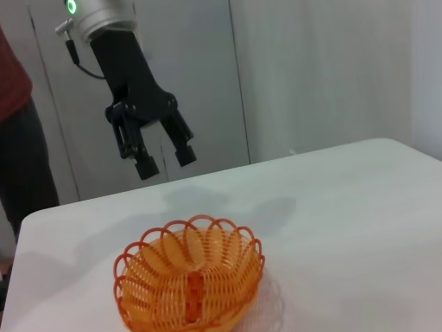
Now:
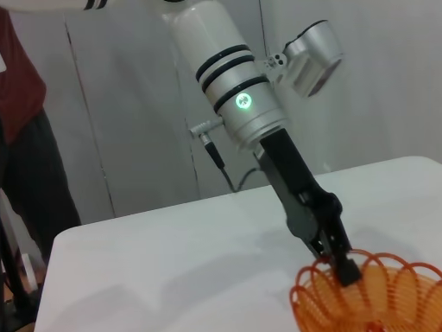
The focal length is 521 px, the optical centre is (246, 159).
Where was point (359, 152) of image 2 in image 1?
[326, 136]
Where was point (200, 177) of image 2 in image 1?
[169, 165]
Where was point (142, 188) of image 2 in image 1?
[109, 177]
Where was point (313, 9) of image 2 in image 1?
out of view
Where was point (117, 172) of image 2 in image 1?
[84, 160]
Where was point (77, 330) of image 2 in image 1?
[48, 307]
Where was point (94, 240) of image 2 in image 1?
[63, 221]
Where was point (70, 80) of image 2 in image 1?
[33, 66]
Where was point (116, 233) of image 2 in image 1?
[85, 214]
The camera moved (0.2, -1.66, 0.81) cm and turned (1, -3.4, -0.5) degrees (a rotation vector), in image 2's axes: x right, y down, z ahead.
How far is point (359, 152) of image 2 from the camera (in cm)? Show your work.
In image 1: (326, 136)
Lens distortion: small
Without the rotation = (326, 136) rotated by (-1, 3.4, 0.5) degrees = (358, 146)
Shift in y = 146 - 152 = -6 px, too small to triangulate
Depth ≈ 128.7 cm
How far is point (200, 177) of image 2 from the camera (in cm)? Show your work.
In image 1: (169, 165)
Lens distortion: small
Without the rotation = (169, 165) rotated by (-1, 3.4, 0.5) degrees = (200, 173)
Shift in y = 173 - 177 = -4 px, too small to triangulate
Depth ≈ 211.2 cm
